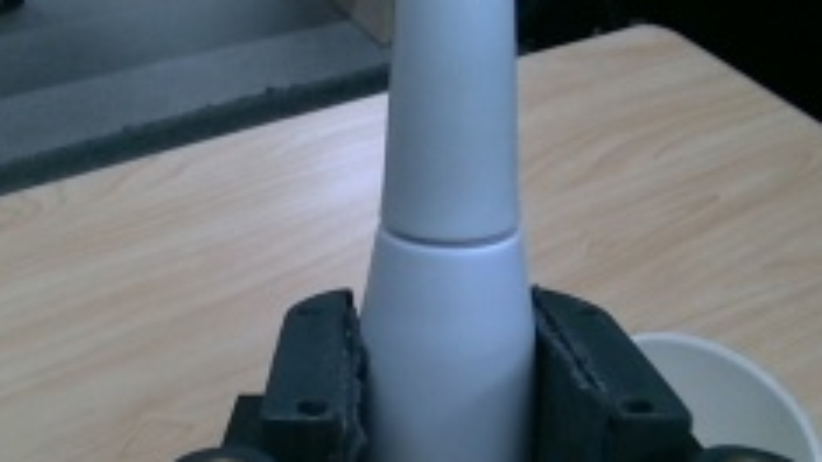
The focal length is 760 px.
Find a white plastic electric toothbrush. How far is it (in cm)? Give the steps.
Location: (445, 309)
Edges: (362, 310), (529, 312)
Span in pixels = sqrt((529 - 362)^2 + (312 - 310)^2) = 167 px
Actual span ≈ 2.1 cm
Distance from the camera = focal length * actual span / span in pixels = 760 * 2.1 / 167 = 9.6 cm
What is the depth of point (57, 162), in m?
1.393
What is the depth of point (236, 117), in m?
1.533
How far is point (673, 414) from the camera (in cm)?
7.5
